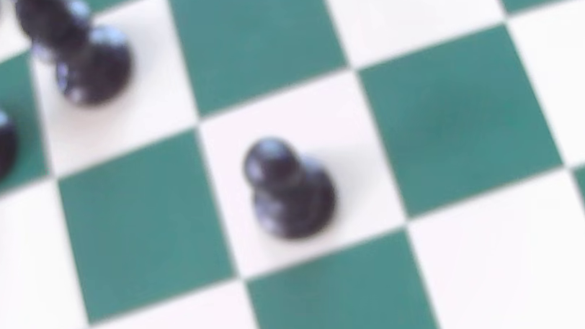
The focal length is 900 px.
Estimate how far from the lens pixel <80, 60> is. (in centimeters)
19.5

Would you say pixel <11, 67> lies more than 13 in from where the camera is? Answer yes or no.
No.

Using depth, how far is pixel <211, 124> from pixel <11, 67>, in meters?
0.058

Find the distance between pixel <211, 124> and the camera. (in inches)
7.9

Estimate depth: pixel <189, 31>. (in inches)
8.3

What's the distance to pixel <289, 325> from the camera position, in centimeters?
18.4

